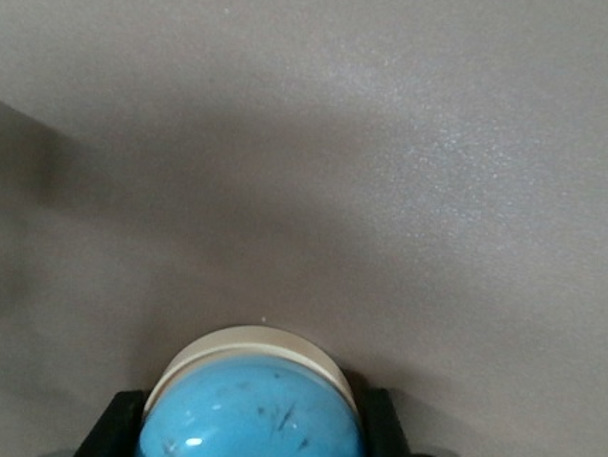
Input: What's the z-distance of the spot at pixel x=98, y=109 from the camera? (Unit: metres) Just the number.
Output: 0.142
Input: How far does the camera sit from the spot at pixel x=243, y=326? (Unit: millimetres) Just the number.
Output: 152
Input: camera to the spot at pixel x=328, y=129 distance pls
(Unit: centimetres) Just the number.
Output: 14.4
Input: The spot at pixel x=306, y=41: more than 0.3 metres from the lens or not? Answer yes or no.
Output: No
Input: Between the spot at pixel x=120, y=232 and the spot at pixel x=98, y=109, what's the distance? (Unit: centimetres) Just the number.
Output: 3.3
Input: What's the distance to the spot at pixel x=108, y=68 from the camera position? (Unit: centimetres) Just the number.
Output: 14.0
